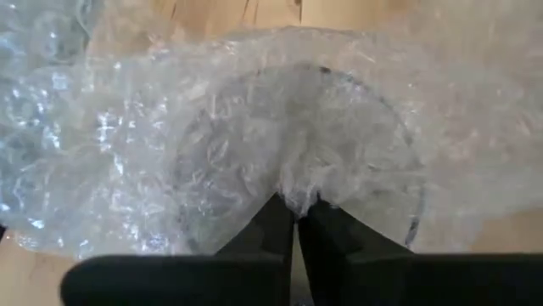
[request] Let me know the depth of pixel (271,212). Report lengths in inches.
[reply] approx. 3.2 inches
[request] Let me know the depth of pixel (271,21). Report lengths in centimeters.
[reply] approx. 25.8 centimeters
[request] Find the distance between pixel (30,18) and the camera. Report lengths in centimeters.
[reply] approx. 21.0 centimeters
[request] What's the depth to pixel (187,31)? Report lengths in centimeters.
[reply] approx. 24.6 centimeters
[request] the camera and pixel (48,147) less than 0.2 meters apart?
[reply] yep
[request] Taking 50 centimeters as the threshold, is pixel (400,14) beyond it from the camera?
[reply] nope
